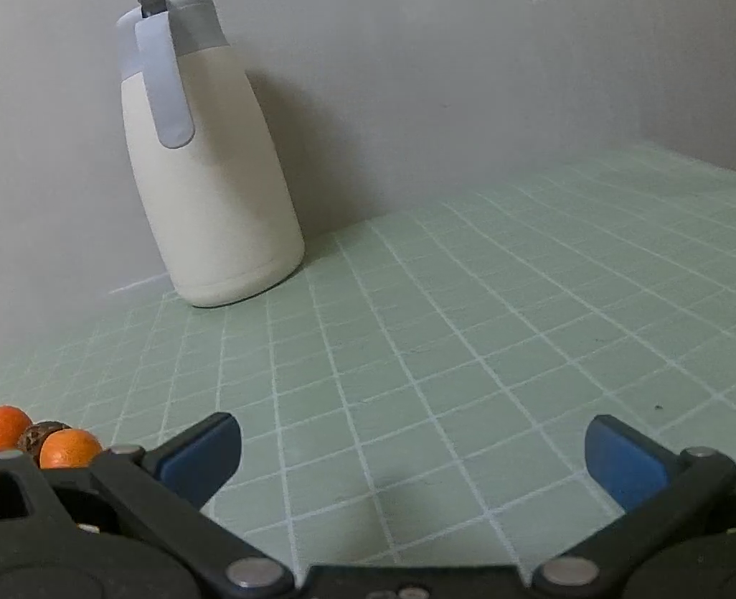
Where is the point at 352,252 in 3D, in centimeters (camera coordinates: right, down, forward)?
(-1.4, -4.3, 48.6)

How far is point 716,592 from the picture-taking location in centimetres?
4.4

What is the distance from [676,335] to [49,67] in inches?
24.10

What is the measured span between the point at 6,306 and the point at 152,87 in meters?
0.385

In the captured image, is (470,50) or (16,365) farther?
(470,50)

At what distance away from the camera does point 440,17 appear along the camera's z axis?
1.685 ft

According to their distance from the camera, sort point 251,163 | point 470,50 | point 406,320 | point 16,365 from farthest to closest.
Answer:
point 470,50 > point 16,365 > point 251,163 > point 406,320

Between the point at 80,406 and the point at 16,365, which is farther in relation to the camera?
the point at 16,365

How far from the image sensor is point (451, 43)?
20.69 inches

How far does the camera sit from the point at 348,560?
0.593 feet

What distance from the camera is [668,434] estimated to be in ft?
0.605

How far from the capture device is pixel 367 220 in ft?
1.850

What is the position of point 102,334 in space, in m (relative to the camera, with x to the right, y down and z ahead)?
(-0.262, 0.035, 0.481)

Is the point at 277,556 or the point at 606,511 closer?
the point at 606,511

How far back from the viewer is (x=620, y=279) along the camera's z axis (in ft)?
1.018

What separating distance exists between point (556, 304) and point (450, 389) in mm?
95

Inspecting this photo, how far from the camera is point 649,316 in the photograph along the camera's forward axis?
0.264 metres

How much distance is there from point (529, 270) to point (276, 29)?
357mm

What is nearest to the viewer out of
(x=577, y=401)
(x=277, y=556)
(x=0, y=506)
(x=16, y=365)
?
(x=0, y=506)

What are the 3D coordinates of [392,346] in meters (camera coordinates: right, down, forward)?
(0.014, 0.028, 0.317)

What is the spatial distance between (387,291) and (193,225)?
169 mm

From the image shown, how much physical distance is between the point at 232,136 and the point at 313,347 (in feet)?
0.617

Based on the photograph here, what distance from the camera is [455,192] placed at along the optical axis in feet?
1.904
